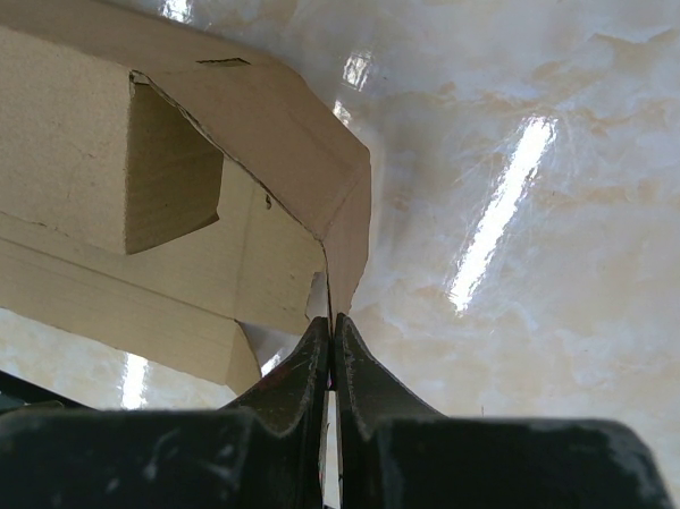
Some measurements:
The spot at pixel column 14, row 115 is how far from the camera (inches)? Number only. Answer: 4.4
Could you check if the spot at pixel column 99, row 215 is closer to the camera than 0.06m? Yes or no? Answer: No
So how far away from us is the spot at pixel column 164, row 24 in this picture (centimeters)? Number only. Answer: 19.3
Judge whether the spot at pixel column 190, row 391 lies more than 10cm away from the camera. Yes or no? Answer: Yes
